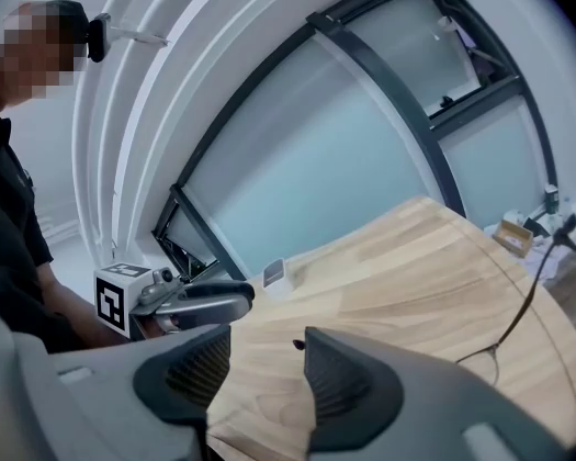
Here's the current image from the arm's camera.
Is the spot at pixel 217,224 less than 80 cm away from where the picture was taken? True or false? False
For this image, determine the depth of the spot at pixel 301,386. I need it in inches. 7.9
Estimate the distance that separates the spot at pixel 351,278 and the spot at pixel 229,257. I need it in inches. 54.0
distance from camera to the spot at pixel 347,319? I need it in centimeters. 29.1
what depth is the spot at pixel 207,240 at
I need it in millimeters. 1485
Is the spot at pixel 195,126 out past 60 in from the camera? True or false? False
